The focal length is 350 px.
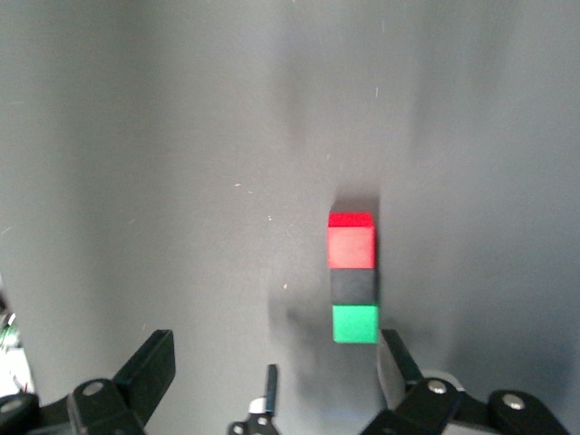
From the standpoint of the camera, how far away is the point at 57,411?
0.102 metres

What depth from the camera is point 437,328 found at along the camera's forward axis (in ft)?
1.029

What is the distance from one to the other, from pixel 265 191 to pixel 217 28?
128mm

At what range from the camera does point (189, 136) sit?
0.933 feet

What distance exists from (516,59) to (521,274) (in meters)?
0.170

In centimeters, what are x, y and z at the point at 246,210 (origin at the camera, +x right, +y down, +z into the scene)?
(-3.9, -0.7, 29.9)

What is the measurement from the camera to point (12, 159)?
30.3 cm

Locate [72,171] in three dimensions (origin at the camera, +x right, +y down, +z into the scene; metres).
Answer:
(-0.190, -0.041, 0.302)

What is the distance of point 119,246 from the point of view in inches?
12.55

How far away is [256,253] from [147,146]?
0.420 ft

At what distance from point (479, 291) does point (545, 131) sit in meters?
0.137

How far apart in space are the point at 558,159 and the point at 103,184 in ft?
1.211

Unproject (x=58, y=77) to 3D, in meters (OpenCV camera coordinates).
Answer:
(-0.189, -0.114, 0.280)

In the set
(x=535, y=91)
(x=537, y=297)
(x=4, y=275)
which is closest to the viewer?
(x=535, y=91)

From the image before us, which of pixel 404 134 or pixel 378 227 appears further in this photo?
pixel 378 227

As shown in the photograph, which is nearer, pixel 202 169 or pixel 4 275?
pixel 202 169

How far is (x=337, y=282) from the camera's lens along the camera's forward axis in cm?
26.9

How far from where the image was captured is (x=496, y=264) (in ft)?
0.961

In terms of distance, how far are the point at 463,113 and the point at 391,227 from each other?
4.05 inches

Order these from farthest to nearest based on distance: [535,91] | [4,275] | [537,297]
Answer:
[4,275] → [537,297] → [535,91]

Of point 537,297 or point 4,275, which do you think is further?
point 4,275

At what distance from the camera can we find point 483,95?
10.09 inches

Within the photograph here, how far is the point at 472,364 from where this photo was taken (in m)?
0.321
